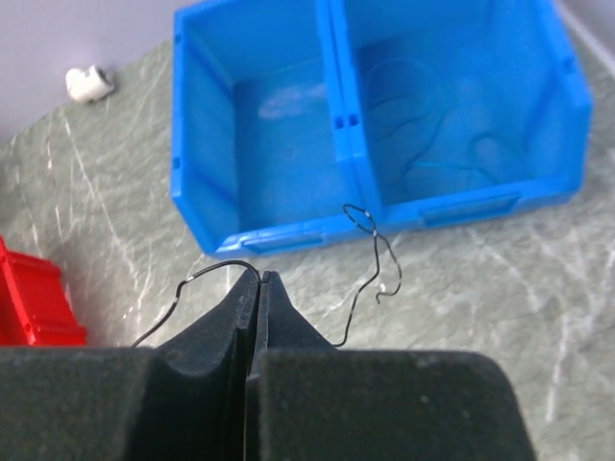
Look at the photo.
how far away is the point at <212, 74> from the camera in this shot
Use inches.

17.5 inches.

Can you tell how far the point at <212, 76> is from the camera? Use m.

0.444 meters.

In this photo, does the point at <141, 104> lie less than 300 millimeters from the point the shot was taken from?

No.

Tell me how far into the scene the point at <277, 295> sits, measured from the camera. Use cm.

11.5 centimeters.

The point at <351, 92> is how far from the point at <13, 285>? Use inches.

14.9 inches.

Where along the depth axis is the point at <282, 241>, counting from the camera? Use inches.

14.6 inches.

